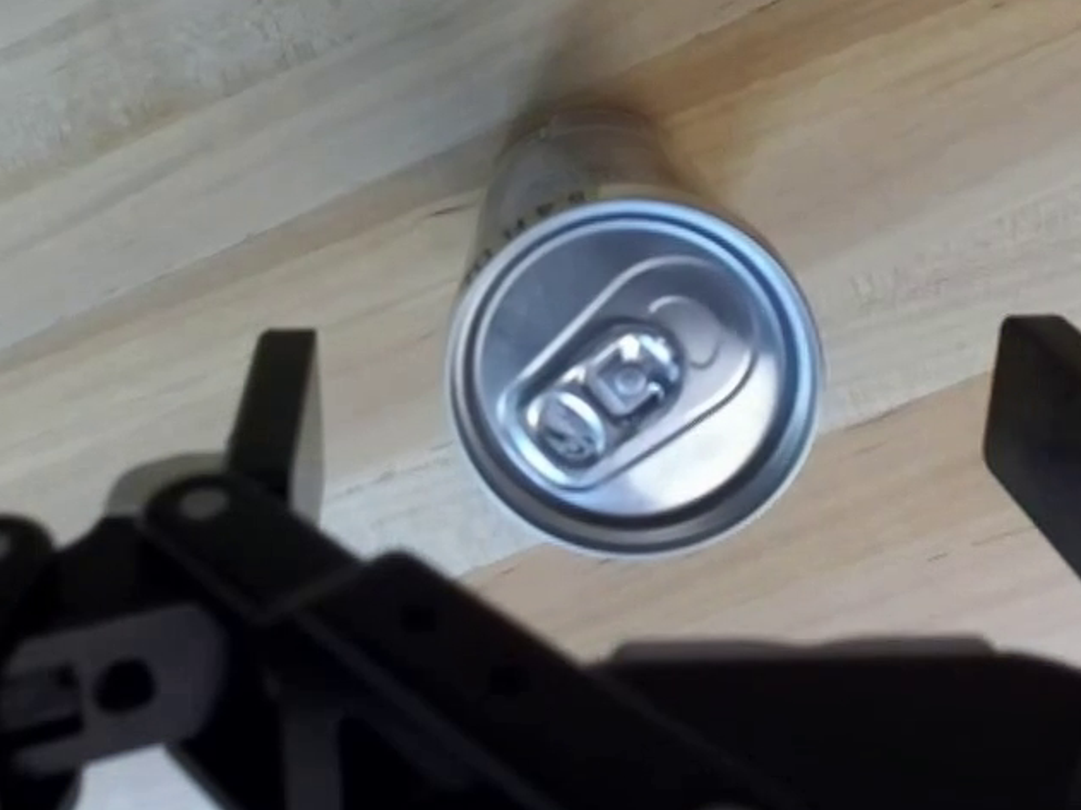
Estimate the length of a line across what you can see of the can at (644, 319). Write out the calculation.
Real size ≈ 5.5 cm
Edge pixels: (484, 480), (741, 224)
Apparent size = √((741 − 484)² + (480 − 224)²) = 363 px
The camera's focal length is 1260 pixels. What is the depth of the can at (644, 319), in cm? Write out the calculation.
Distance from the camera = focal length × real size / apparent size = 1260 × 5.5 / 363 = 19.1 cm
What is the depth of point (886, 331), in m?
0.305
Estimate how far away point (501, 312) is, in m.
0.189
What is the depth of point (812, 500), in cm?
31.5
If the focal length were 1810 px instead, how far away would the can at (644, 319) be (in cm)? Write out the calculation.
Distance from the camera = focal length × real size / apparent size = 1810 × 5.5 / 363 = 27.4 cm
